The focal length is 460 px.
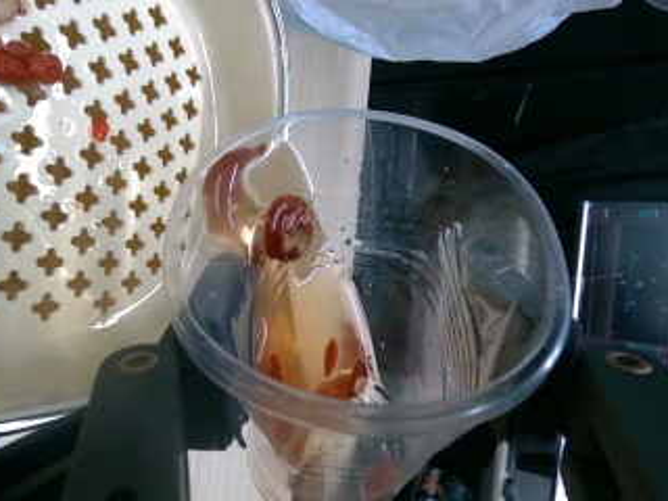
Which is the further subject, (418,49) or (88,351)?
(418,49)

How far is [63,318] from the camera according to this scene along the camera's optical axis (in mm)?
124

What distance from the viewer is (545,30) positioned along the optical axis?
0.298 meters

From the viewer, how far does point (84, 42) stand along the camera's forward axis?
0.123 meters

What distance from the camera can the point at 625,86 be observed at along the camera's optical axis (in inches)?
64.23

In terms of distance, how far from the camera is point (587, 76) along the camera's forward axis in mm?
1553

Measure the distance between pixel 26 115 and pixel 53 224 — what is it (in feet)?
0.093

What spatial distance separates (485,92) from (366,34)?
1.590m

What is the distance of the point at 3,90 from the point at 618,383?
5.46 inches

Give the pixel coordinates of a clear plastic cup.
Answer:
(372, 282)

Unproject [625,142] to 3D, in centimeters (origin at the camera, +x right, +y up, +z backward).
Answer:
(123.3, 45.6, -197.3)

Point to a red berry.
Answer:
[289, 226]

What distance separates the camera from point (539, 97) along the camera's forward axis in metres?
1.686

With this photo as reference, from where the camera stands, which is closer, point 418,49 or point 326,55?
point 418,49

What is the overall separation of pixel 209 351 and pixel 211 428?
0.015 metres

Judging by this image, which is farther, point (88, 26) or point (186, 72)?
point (186, 72)

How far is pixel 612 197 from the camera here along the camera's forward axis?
1.986 m

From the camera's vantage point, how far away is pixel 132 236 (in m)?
0.143

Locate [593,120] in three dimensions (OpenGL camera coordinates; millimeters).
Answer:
(1051, 529, -1879)
